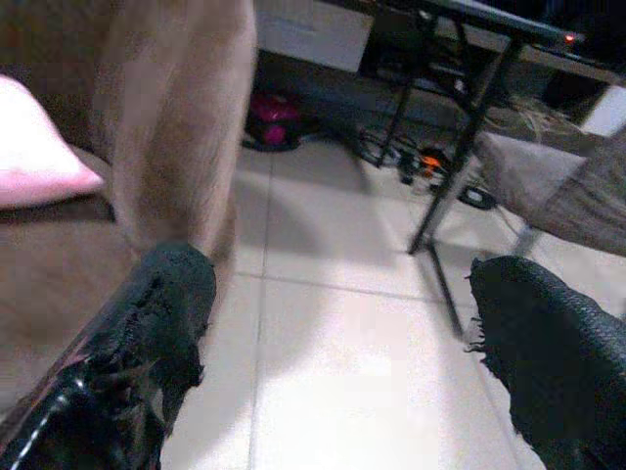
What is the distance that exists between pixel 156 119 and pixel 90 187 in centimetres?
15.2

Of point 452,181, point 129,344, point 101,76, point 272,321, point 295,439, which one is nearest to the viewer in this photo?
point 129,344

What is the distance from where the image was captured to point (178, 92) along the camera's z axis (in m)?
0.449

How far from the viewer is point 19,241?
0.476 metres

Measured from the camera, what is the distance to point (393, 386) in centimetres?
91.3

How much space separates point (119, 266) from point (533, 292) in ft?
1.675

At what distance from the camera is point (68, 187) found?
50.6 cm

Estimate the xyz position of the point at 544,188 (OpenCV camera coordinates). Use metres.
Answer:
(0.541, -0.097, 0.933)

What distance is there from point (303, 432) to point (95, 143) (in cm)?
64.7

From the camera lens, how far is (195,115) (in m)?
0.444

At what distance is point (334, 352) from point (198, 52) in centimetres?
71.1

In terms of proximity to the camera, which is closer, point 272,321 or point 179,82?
point 179,82

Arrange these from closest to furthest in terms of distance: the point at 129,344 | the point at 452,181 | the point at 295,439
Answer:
the point at 129,344
the point at 295,439
the point at 452,181

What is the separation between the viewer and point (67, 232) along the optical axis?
0.513 m

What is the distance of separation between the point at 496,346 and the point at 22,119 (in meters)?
0.603

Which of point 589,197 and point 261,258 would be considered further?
point 261,258

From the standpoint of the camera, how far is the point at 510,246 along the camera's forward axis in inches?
60.86

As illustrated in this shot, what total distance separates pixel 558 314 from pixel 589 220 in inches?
36.09

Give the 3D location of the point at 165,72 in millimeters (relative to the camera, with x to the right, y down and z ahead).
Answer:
(-168, -181, 462)

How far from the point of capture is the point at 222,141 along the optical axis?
18.40 inches

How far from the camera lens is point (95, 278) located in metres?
0.477

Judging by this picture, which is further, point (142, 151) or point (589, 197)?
point (589, 197)

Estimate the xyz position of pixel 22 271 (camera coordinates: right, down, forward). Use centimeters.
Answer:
(-32.2, 4.6, 44.8)
